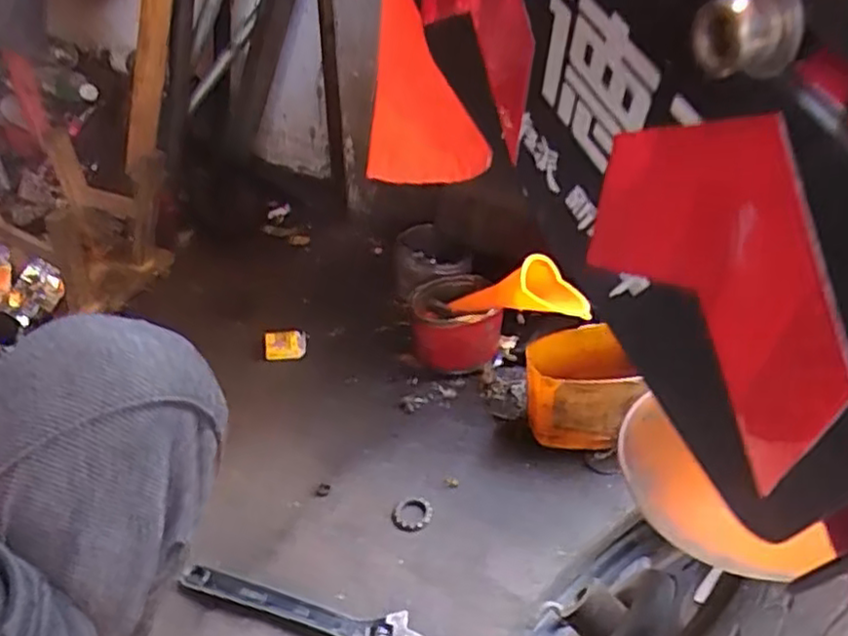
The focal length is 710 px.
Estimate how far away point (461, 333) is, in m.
0.96
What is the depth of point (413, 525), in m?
0.80
